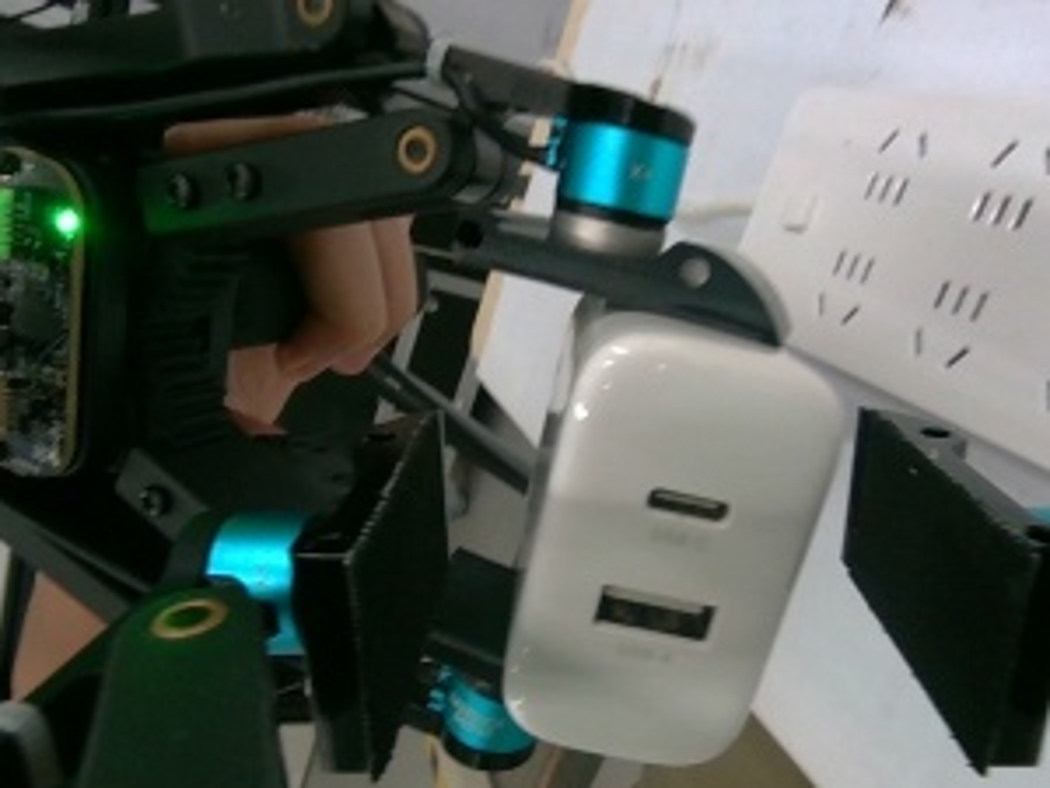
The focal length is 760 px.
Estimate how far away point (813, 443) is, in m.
0.062
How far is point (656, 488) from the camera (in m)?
0.064
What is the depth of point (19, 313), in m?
0.092
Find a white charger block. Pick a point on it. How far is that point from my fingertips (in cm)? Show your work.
Where the fingertips would meet: pixel (629, 463), depth: about 11.2 cm
White charger block: pixel (698, 422), depth: about 6.2 cm
Forward = object depth - fingertip depth = 6.2 - 11.2 = -5.0 cm
Right of the fingertips: about 0.2 cm
Down from the fingertips: about -0.6 cm
Distance = sqrt(forward^2 + right^2 + down^2) = sqrt((-5.0)^2 + 0.2^2 + (-0.6)^2) = 5.0 cm
